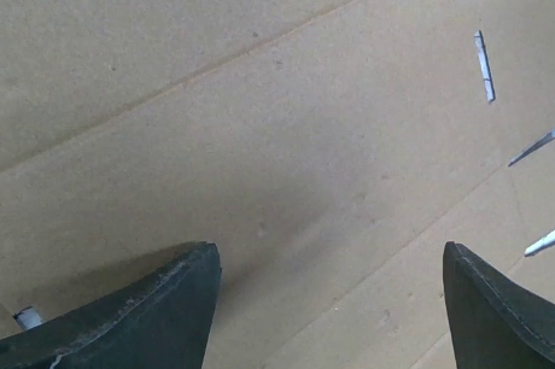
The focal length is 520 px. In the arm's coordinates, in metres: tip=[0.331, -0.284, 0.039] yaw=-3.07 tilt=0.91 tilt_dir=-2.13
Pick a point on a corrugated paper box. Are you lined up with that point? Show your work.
Corrugated paper box: pixel (151, 70)
Spot straight below the gripper: (285, 236)
Offset right in the image ≈ -0.039 m
Offset up in the image ≈ 0.051 m
Image right, in the arm's axes = (cos(yaw), sin(yaw)) = (cos(-3.07), sin(-3.07)) = (-0.997, -0.072)
Image up, in the arm's axes = (-sin(yaw), cos(yaw)) = (0.072, -0.997)
Move = offset right * image right + offset up * image up = -0.039 * (-0.997, -0.072) + 0.051 * (0.072, -0.997) = (0.043, -0.048) m
Goal = tip + move = (0.331, -0.284) + (0.043, -0.048) = (0.374, -0.332) m
Length of the move = sqrt(0.043^2 + (-0.048)^2) = 0.064 m
Lined up (within 0.02 m)? 0.064 >= 0.02, so no
